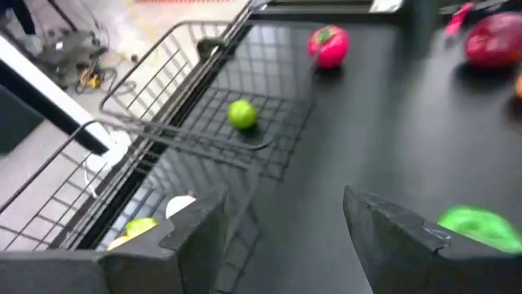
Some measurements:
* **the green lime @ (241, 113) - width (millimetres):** 46
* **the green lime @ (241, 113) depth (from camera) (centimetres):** 42.1
